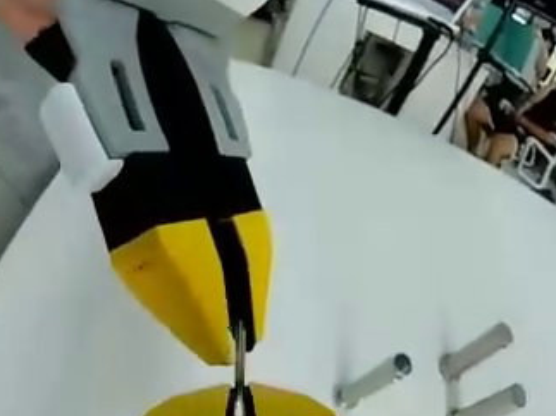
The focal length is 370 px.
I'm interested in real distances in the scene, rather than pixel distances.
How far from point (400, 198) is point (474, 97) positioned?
6.572 feet

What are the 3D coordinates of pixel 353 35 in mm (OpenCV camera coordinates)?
(443, -945, 1824)

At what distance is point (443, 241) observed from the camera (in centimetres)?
37.4

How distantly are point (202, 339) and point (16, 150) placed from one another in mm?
252

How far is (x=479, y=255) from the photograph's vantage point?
38.6 cm

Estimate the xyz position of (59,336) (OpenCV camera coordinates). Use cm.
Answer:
(-12.3, 7.4, 17.2)

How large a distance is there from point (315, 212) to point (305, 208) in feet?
0.033

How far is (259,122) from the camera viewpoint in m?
0.402

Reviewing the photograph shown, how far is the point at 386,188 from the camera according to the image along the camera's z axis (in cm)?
40.2

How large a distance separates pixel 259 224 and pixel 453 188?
43.0 cm

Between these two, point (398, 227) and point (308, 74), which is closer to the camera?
point (398, 227)

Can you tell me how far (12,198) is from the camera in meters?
0.239

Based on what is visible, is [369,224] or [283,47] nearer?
[369,224]

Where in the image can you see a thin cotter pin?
[240, 367]

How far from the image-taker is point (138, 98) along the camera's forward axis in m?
0.100

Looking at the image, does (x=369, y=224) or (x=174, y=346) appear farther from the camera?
(x=369, y=224)

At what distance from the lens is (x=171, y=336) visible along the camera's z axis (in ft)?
0.661

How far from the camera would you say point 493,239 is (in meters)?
0.426
